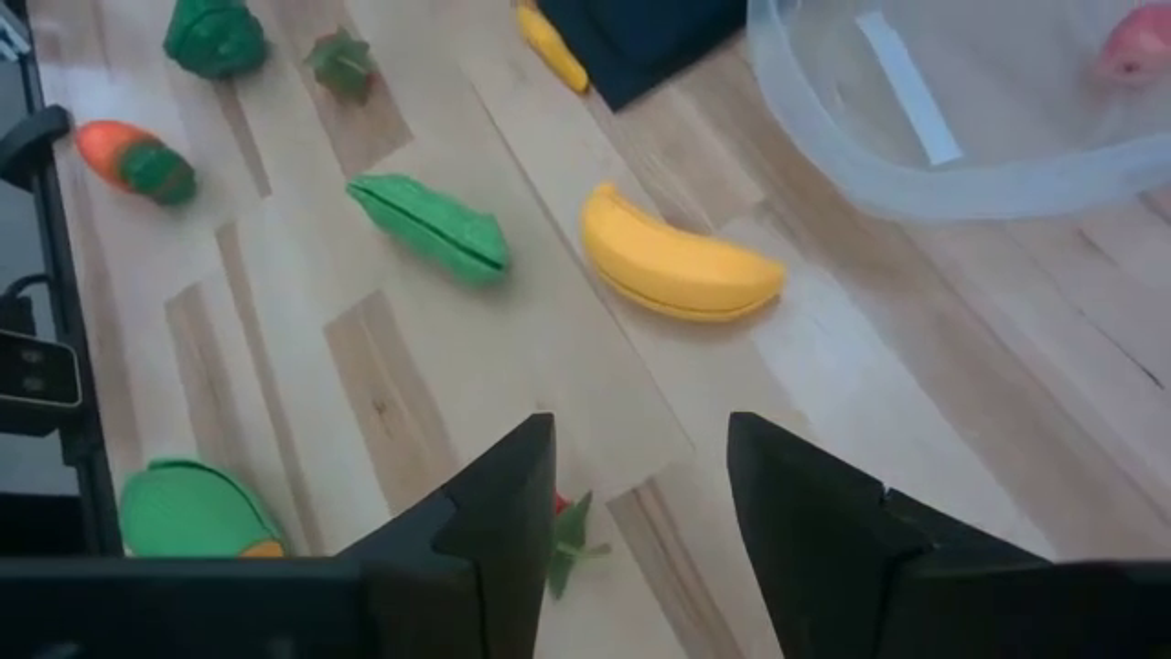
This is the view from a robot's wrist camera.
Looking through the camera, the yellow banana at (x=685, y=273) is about 24 centimeters away.
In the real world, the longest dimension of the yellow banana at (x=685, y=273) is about 8 centimeters.
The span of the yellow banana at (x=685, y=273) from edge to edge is 3 centimeters.
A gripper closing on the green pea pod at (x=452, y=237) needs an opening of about 3 centimeters.
